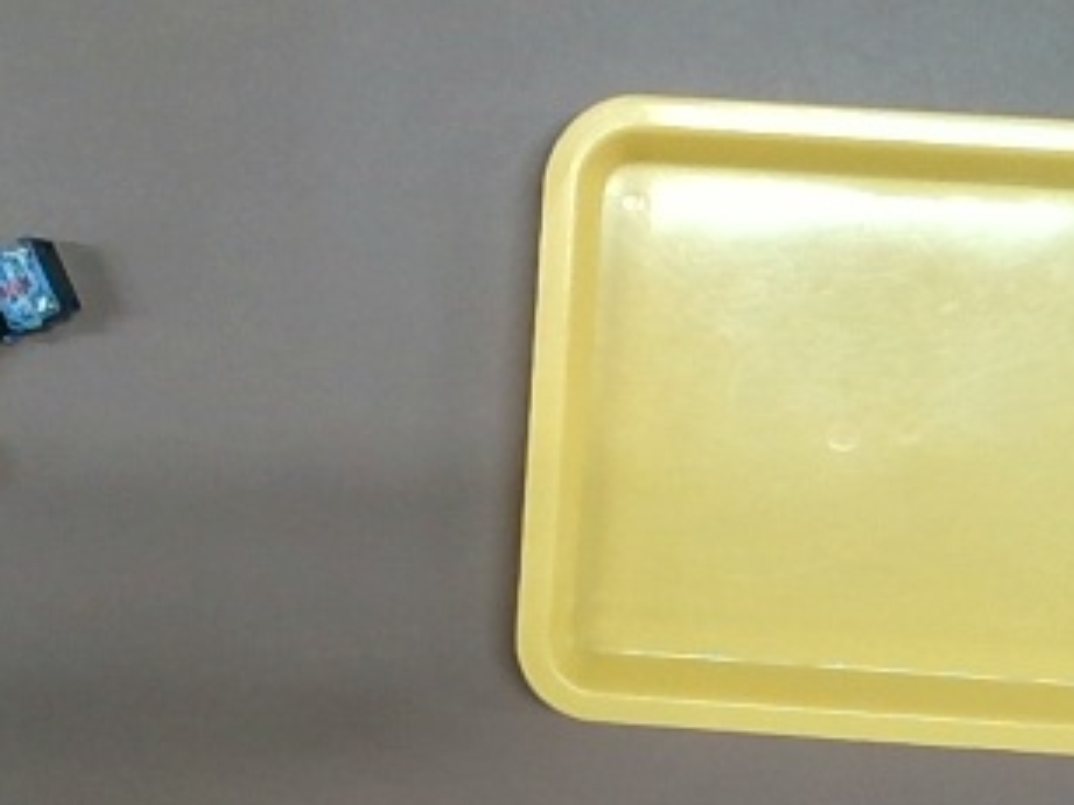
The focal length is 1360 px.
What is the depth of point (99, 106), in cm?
57.8
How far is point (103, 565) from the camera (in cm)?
62.6
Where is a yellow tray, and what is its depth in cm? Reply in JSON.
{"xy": [942, 428], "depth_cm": 59.2}
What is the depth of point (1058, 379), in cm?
58.5
